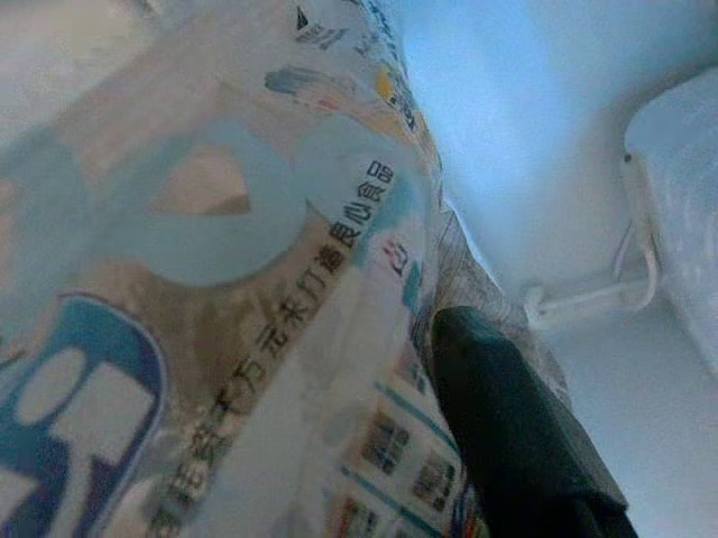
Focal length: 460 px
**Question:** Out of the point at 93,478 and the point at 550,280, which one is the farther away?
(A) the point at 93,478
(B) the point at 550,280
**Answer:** B

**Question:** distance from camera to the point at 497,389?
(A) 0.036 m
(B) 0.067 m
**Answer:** B

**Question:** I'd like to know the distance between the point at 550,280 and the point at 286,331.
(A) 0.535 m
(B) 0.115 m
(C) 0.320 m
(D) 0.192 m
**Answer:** C

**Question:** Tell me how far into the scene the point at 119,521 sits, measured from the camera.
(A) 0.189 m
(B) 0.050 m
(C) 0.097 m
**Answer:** B

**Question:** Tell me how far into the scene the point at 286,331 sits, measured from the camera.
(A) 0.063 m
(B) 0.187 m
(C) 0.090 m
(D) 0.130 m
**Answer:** A

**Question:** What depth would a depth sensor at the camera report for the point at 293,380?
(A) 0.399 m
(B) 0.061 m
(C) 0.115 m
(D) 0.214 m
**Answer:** B

